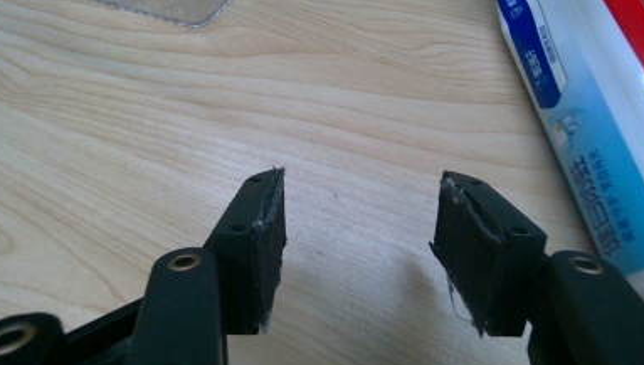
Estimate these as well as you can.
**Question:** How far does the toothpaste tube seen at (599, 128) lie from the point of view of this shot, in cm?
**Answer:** Looks like 11.1cm.

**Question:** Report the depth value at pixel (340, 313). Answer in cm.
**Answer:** Pixel (340, 313) sits about 11.0cm away.

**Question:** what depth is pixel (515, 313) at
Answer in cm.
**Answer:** 7.1cm.

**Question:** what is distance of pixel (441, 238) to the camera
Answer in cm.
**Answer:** I'd estimate 10.0cm.

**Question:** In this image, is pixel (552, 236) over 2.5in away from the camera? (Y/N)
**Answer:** Y

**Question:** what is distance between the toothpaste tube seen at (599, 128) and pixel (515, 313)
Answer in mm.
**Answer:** Around 75mm.

